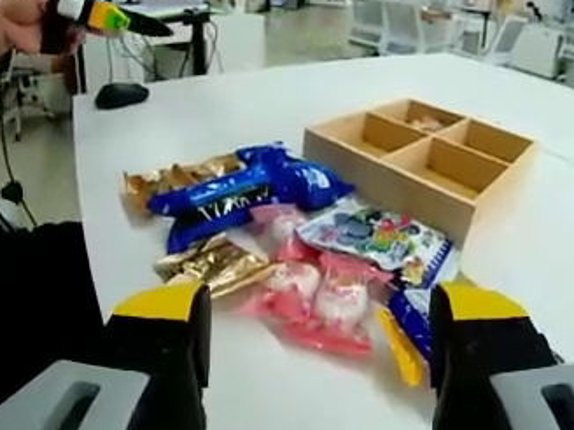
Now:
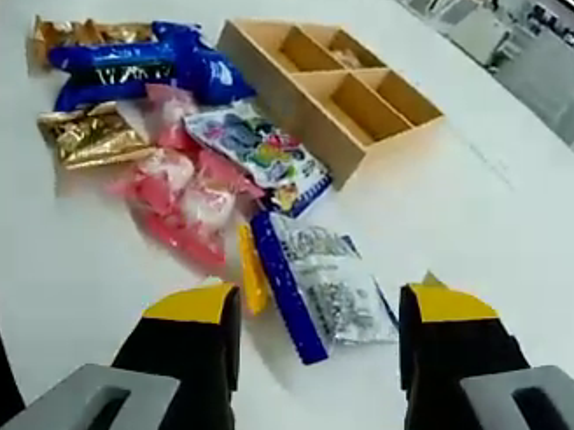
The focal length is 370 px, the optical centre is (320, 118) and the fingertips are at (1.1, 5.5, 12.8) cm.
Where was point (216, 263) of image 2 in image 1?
[363, 351]
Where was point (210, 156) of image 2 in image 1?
[332, 257]
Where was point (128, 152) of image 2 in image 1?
[252, 275]
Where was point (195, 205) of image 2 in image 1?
[330, 305]
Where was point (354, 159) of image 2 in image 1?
[466, 216]
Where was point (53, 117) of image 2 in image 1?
[169, 261]
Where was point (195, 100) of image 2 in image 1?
[300, 210]
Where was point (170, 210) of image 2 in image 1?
[308, 316]
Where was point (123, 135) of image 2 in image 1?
[242, 261]
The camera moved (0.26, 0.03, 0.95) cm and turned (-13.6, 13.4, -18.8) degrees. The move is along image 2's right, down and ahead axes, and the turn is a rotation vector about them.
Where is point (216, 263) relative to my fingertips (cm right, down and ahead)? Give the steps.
In image 1: (363, 351)
Lens distortion: too large to triangulate
Depth ≈ 19.1 cm
Right of the camera ≈ -5.9 cm
Down from the camera ≈ 8.1 cm
Offset = (right, down, depth) - fingertips = (-5.9, 8.1, 19.1) - (1.1, 5.5, 12.8) = (-7.0, 2.6, 6.3) cm
Between the fingers? no
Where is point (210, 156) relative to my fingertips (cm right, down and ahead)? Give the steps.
In image 1: (332, 257)
Lens distortion: small
Without the rotation = (332, 257) rotated by (13.6, -13.4, 18.8) degrees = (217, 150)
Disparity in x = 217 - 210 = 7 px, too small to triangulate
Depth ≈ 23.4 cm
Right of the camera ≈ -7.2 cm
Down from the camera ≈ 2.5 cm
Offset = (right, down, depth) - fingertips = (-7.2, 2.5, 23.4) - (1.1, 5.5, 12.8) = (-8.3, -3.0, 10.6) cm
Between the fingers? no
